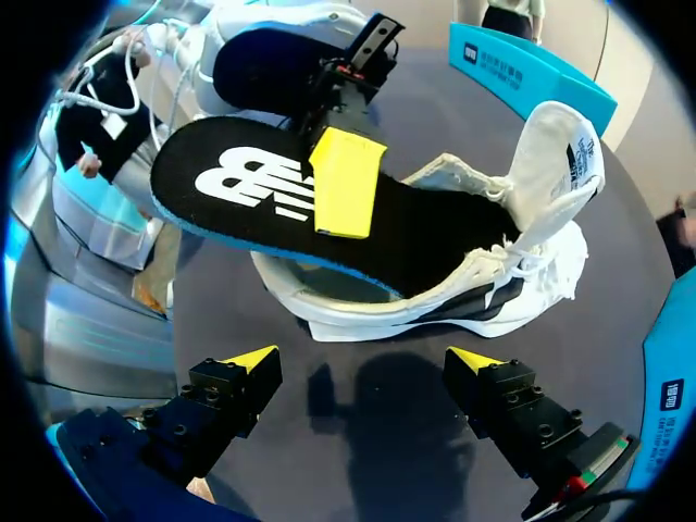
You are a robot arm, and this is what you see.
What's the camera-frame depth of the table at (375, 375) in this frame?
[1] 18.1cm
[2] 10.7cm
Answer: 1
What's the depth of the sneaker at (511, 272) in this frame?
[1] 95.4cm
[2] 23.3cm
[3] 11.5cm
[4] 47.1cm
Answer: 3
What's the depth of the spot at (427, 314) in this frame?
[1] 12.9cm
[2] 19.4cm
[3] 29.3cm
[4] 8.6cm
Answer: 1
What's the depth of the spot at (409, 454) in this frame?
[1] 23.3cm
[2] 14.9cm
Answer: 2
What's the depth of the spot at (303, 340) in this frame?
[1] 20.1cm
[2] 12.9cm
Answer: 1
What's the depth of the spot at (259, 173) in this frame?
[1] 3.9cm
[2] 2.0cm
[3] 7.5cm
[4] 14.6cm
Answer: 3
